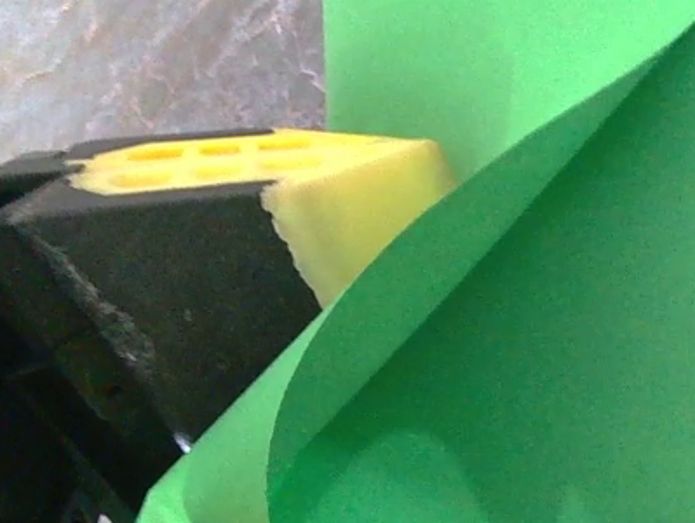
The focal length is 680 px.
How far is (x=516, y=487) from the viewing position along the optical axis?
0.12m

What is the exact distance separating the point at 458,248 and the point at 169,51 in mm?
158

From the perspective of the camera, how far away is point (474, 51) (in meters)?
0.13

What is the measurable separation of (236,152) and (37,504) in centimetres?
6.7

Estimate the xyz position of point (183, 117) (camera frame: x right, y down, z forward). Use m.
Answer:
(-0.051, -0.045, 0.221)

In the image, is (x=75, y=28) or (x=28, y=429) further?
(x=75, y=28)

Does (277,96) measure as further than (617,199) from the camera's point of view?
Yes

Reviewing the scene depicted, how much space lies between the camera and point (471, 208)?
4.07 inches

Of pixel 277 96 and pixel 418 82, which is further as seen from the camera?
pixel 277 96

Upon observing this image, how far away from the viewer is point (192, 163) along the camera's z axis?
0.12 metres

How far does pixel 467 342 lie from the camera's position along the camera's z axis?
0.402 feet

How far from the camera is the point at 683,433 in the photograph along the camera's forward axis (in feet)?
0.32

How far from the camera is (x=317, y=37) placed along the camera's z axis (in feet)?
0.56

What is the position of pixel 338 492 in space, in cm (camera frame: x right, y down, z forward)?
(-0.2, 4.5, 13.0)

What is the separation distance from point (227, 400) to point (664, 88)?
0.273ft

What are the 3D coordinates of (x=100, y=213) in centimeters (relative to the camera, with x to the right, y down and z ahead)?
(-3.5, -0.7, 9.9)

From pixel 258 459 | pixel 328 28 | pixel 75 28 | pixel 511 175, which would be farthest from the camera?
pixel 75 28

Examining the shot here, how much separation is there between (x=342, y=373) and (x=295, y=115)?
0.293 ft

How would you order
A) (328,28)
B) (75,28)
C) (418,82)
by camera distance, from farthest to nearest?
(75,28) > (328,28) > (418,82)

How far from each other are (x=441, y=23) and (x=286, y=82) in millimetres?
54

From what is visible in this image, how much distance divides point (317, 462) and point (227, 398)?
0.097 feet

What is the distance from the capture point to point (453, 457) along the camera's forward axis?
4.89 inches

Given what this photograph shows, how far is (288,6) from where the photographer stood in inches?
7.12
